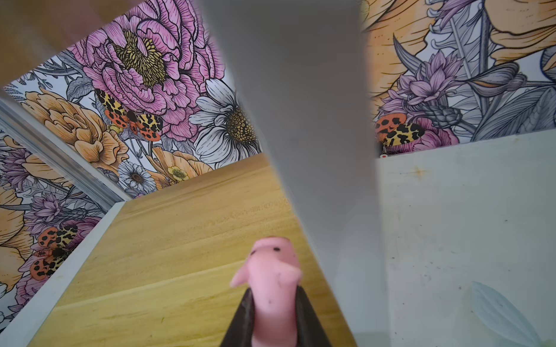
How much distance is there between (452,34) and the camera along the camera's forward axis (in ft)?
0.962

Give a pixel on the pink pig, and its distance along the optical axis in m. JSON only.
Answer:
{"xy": [274, 274], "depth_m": 0.081}

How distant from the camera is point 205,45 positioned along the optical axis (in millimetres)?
357

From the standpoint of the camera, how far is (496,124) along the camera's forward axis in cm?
35.6

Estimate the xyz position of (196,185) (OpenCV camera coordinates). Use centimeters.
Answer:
(-10.7, 1.5, 25.7)

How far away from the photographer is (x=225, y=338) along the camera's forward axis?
0.061m

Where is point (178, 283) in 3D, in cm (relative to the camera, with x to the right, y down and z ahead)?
(-8.2, 8.5, 15.8)

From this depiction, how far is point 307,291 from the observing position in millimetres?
120

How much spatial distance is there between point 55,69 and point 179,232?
0.525 m

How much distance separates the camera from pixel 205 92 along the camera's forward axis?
0.411 m

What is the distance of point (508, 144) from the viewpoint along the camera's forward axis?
32.9cm

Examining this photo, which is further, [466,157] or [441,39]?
[466,157]

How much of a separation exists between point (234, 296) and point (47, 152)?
2.658ft

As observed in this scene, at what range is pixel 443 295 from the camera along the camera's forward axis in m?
0.223

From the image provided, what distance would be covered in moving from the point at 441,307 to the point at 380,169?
0.220 m

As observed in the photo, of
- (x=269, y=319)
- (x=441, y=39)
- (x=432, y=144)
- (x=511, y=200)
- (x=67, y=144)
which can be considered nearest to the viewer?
(x=269, y=319)

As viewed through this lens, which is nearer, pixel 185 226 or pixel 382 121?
pixel 185 226

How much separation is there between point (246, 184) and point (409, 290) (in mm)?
229
